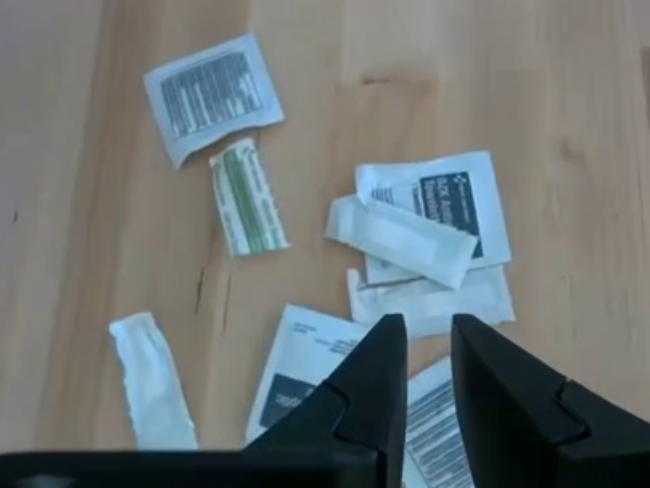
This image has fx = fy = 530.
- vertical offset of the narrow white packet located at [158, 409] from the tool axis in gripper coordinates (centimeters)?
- The gripper should go 7.2 cm down.
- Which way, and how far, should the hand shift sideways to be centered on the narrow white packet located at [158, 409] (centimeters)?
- It comes to 10.1 cm to the left.
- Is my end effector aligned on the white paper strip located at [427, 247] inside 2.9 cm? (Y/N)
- Y
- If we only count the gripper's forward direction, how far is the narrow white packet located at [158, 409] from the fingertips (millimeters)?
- Looks like 72 mm.
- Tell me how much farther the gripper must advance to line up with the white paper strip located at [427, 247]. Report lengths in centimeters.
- 10.0 cm or so.
